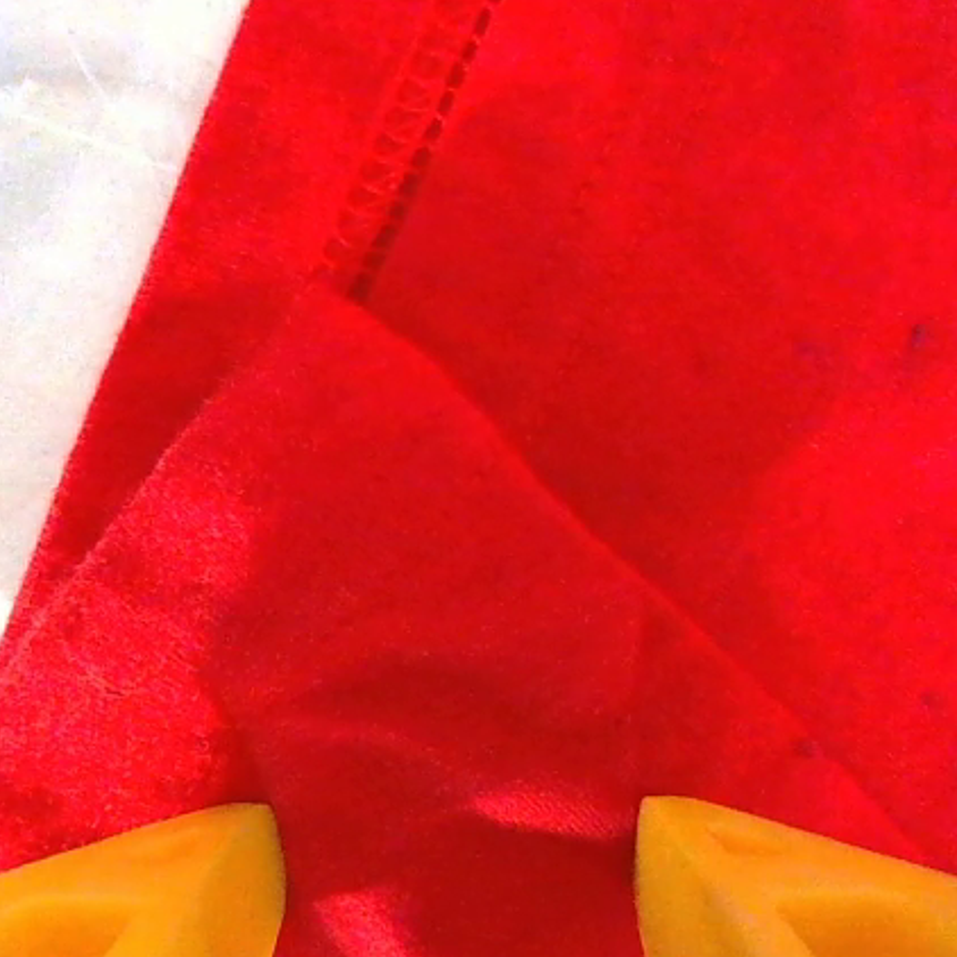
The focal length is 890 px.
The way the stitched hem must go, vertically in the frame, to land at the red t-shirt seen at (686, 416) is down.
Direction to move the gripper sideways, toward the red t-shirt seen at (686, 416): right.
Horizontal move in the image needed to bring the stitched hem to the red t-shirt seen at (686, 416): right.
